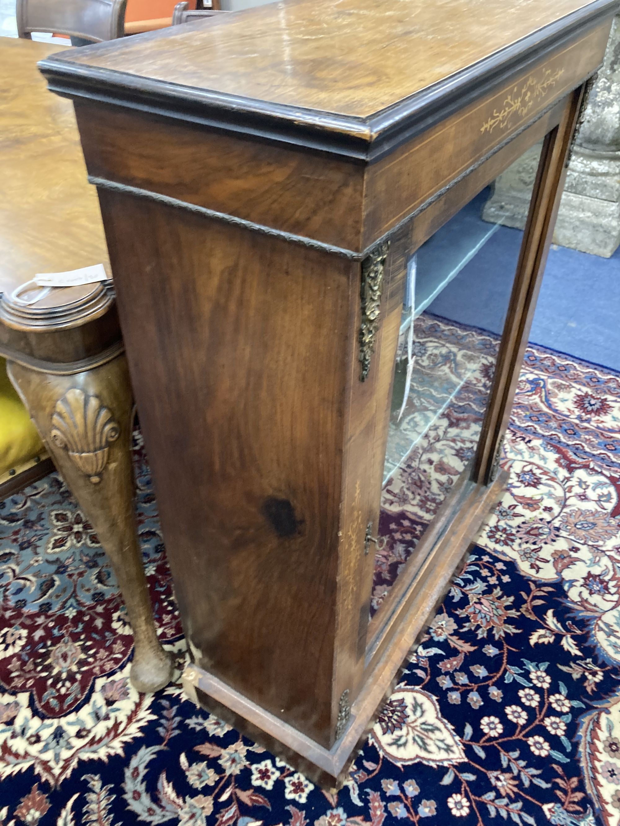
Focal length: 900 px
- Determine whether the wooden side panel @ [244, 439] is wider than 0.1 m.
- yes
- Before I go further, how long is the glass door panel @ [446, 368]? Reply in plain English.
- Roughly 0.81 m.
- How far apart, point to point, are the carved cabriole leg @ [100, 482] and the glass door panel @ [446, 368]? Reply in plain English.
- Straight line: 0.61 m.
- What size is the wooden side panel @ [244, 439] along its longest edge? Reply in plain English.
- Approximately 0.66 m.
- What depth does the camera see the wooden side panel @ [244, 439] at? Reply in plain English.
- The depth is 1.15 m.
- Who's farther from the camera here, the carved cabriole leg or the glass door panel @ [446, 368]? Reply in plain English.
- The glass door panel is farther.
